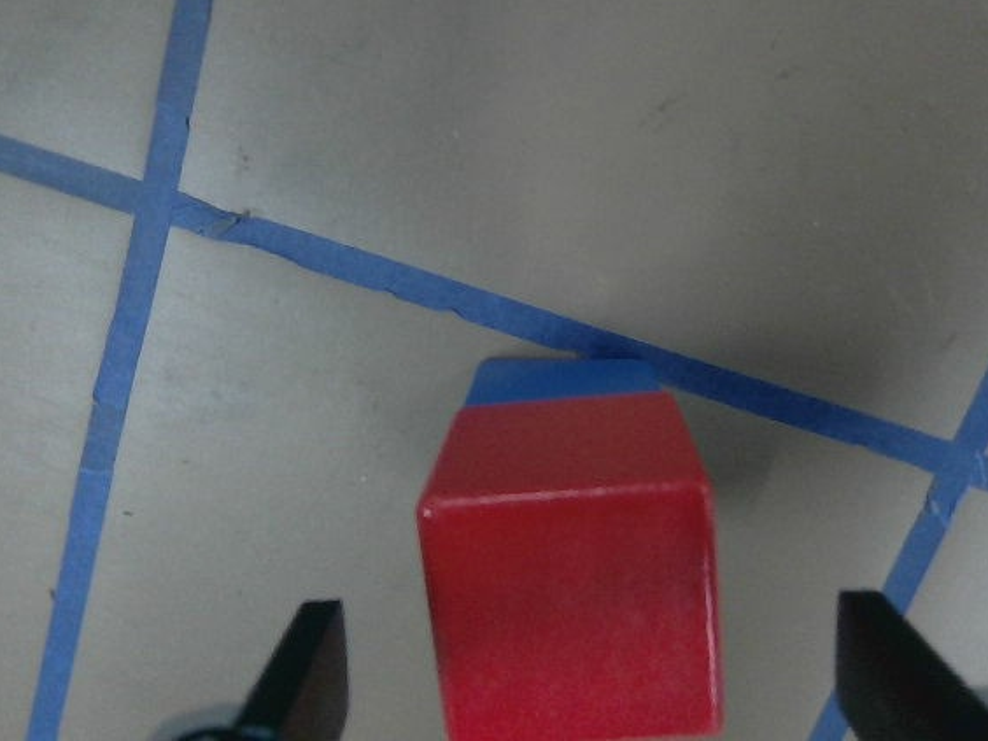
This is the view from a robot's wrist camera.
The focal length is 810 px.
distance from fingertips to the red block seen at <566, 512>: 3.5 cm.
